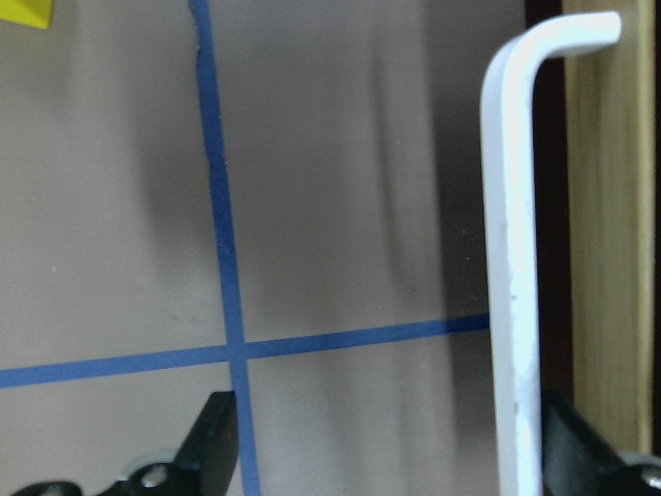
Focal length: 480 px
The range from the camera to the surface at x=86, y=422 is 25.8 cm.
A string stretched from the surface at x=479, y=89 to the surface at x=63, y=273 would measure 24.9 cm.
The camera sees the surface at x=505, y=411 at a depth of 13.8 cm.
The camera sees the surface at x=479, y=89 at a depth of 27.8 cm.
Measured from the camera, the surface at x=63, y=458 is 25.8 cm away.
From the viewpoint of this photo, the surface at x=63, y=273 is 24.7 cm away.
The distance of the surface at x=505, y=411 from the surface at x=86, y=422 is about 22.4 cm.
